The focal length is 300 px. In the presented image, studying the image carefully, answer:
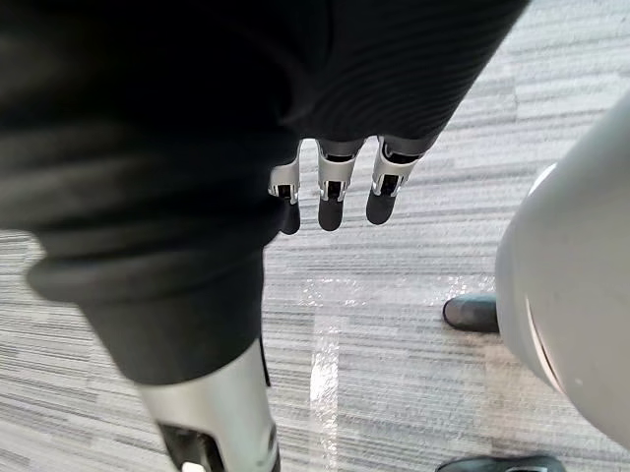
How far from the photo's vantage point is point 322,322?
1.862 ft

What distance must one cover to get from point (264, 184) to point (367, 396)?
0.55 m

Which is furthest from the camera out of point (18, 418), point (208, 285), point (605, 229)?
point (18, 418)

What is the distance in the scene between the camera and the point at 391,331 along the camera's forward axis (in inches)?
20.83

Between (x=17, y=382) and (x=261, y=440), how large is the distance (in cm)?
111.5

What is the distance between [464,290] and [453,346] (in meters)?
0.10

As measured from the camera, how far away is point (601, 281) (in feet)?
0.45

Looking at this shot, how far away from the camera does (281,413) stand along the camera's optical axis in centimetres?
55.9

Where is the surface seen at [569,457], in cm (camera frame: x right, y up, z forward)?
(38.7, -31.1, 42.6)

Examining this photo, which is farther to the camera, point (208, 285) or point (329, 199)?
point (329, 199)

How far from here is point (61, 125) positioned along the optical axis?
1.59 inches

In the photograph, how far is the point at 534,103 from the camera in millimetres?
527

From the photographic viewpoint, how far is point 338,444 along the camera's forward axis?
1.709 ft

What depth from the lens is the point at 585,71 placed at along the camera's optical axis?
51.1 centimetres

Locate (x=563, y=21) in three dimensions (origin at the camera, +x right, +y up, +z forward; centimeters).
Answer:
(48.1, 42.7, 53.9)

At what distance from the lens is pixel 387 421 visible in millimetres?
506

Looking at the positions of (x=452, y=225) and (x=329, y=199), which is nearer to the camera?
(x=329, y=199)

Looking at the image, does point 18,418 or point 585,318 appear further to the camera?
point 18,418

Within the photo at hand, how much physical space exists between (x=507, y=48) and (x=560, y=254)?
0.61 m

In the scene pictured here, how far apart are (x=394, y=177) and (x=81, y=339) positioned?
909 mm

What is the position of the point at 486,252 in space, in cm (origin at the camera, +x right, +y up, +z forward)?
(30.6, -0.7, 50.6)

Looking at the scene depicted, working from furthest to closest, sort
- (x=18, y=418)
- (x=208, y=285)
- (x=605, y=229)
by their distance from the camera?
(x=18, y=418), (x=605, y=229), (x=208, y=285)
